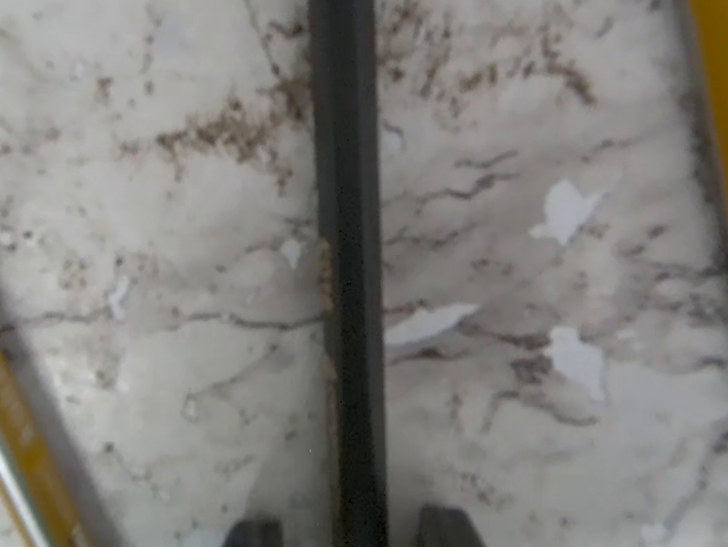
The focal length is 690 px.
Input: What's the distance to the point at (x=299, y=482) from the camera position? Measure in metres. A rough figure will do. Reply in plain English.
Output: In this image, the depth of the point at (x=299, y=482) is roughly 0.10 m.
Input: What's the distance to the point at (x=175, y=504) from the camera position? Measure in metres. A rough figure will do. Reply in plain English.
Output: In this image, the depth of the point at (x=175, y=504) is roughly 0.10 m.
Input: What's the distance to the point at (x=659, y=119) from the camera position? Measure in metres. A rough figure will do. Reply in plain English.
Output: In this image, the depth of the point at (x=659, y=119) is roughly 0.08 m.
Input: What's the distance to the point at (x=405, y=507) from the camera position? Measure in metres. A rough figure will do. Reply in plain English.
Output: In this image, the depth of the point at (x=405, y=507) is roughly 0.10 m.
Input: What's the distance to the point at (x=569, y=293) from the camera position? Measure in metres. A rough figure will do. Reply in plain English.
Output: In this image, the depth of the point at (x=569, y=293) is roughly 0.09 m.
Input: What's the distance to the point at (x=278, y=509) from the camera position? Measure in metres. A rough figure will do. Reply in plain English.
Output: In this image, the depth of the point at (x=278, y=509) is roughly 0.10 m.
